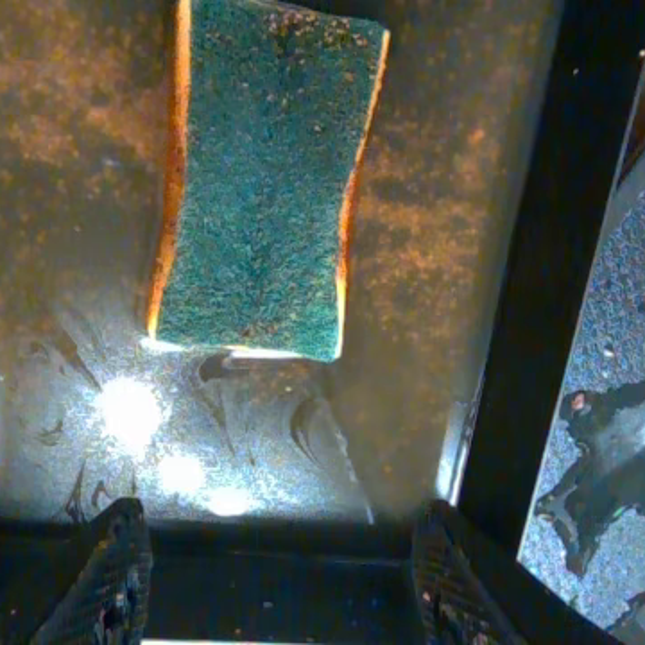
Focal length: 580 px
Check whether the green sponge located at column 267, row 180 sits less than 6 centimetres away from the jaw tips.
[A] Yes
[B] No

B

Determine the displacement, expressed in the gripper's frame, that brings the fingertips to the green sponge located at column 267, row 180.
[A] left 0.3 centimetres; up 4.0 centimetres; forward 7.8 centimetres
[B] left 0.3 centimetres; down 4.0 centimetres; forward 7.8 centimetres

A

